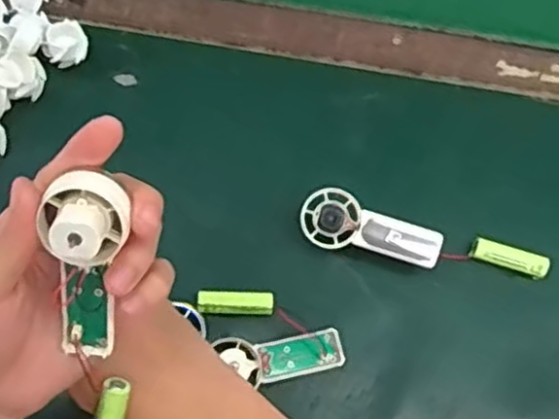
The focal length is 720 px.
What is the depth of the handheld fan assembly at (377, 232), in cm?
48.7
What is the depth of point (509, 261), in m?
0.490
